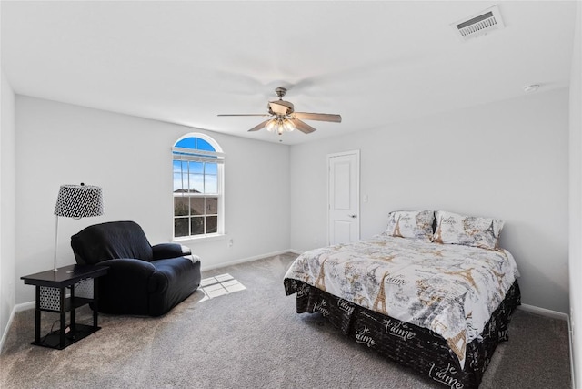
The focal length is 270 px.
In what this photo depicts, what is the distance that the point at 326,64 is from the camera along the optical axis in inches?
91.4

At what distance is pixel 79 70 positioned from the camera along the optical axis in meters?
2.48

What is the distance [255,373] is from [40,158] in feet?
11.2

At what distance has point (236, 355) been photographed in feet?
7.41

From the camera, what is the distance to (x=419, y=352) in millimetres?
1973

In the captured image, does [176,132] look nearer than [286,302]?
No

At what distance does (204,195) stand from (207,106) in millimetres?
1857

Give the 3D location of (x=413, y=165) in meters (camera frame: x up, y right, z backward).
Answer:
(0.43, 1.82, -4.09)

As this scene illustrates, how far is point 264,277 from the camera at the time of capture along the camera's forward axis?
4285mm

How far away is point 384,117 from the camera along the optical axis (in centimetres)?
393

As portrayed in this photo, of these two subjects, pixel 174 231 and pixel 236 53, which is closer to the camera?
pixel 236 53

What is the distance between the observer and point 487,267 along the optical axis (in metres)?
2.44

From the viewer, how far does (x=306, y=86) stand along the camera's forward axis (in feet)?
9.08

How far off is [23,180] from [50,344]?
74.4 inches

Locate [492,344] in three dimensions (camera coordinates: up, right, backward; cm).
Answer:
(-120, 162, -220)

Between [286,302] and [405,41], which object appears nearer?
[405,41]

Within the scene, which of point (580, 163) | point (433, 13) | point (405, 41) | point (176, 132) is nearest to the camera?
point (580, 163)

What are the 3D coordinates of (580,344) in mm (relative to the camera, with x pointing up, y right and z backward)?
(-755, 1458, -1380)

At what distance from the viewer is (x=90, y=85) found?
9.19ft

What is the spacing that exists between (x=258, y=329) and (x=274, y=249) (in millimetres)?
3058

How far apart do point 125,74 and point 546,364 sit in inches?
169

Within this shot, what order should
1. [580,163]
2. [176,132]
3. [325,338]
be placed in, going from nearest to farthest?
[580,163] → [325,338] → [176,132]

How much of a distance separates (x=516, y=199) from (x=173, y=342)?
12.9 ft
